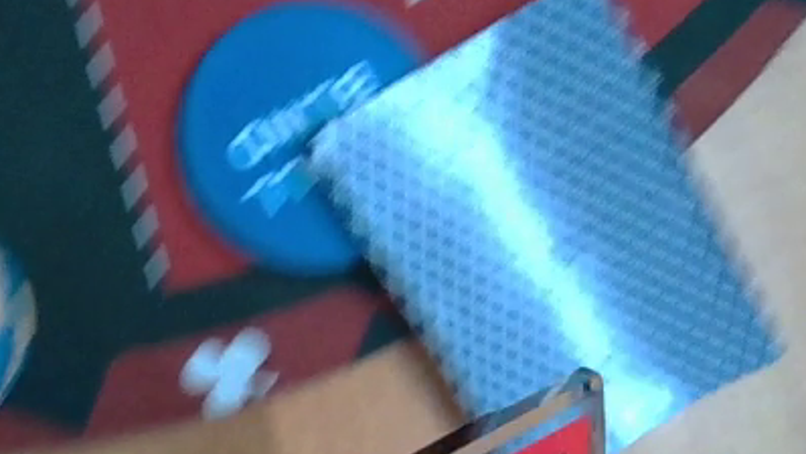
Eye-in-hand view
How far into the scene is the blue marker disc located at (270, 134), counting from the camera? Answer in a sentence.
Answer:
From where the picture was taken, the blue marker disc located at (270, 134) is about 14.4 cm away.
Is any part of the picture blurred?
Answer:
Yes, much of it.
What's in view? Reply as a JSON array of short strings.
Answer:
["blue disc with light lettering", "shiny blue patterned rectangular item", "red and dark printed surface", "small white cross-shaped mark", "red item with a dark edge at the bottom"]
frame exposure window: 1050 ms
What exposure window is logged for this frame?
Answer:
The logged exposure window is 1050 ms.
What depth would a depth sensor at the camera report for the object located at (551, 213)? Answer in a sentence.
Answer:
In this image, the depth of the object located at (551, 213) is roughly 15.0 cm.
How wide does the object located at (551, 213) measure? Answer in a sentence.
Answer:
The breadth of the object located at (551, 213) is about 6.0 cm.
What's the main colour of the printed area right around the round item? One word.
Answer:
Red
